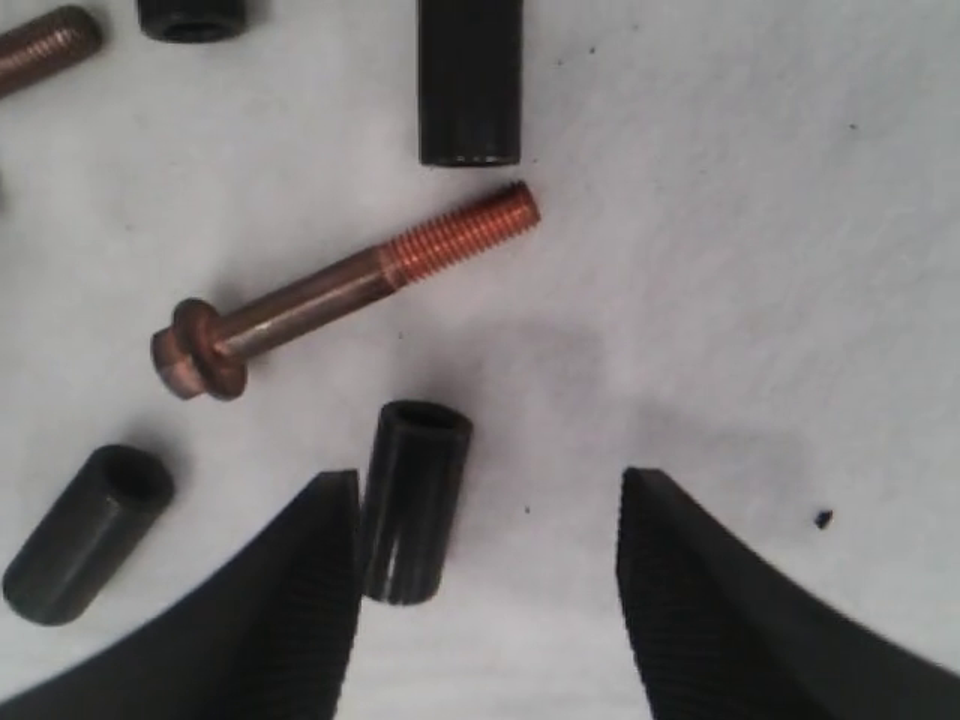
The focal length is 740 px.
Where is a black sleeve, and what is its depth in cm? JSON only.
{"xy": [413, 503], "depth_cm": 13.3}
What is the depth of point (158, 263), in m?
0.142
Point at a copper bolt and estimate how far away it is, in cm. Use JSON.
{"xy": [338, 293], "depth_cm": 13.0}
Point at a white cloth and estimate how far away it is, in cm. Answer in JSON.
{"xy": [750, 225], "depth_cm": 12.9}
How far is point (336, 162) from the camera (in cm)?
13.5
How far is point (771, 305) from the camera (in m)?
0.131
